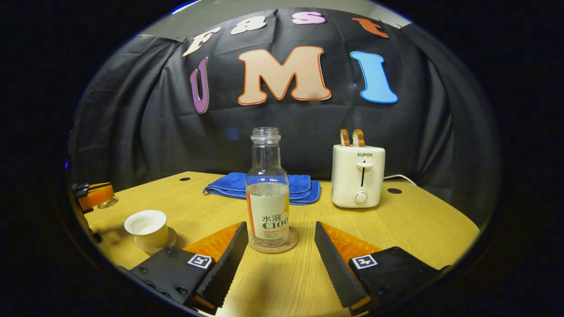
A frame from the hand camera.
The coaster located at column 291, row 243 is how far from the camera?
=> 19cm
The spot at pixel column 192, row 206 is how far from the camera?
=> 32cm
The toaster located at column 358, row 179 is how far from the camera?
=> 28cm
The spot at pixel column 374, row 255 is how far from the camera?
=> 6cm
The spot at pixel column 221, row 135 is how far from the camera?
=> 61cm
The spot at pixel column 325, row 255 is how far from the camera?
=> 9cm
